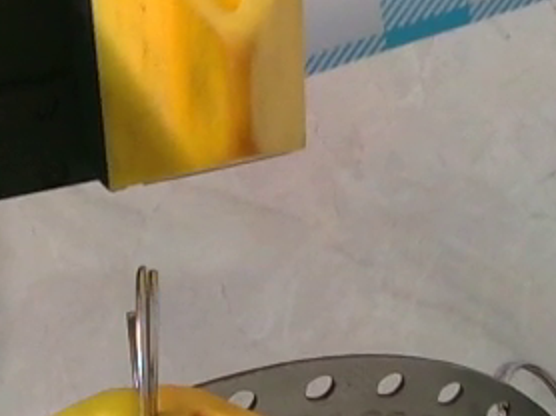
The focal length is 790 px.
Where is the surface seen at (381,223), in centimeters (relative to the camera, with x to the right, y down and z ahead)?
(6.8, 0.9, 55.7)

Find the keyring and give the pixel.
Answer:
(143,347)

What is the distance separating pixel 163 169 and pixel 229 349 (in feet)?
1.25

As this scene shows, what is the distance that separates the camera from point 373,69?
2.337 ft

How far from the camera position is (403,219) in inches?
21.90

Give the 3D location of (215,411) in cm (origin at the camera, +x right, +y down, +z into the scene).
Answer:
(-0.7, 2.1, 8.6)

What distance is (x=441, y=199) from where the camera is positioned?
56.6cm

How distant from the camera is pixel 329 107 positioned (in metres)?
0.68

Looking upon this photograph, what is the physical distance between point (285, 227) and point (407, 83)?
0.19 meters

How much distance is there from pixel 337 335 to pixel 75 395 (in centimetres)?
16.4

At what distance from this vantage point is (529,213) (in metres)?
0.54

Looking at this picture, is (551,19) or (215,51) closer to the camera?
(215,51)

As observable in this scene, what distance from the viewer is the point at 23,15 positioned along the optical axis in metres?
0.15

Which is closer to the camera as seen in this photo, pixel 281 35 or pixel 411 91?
pixel 281 35

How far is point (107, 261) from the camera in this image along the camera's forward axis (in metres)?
0.58

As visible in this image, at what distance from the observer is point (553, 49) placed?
68.3 centimetres

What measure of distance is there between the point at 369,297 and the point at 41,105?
1.231ft

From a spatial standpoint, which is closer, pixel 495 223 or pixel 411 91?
pixel 495 223
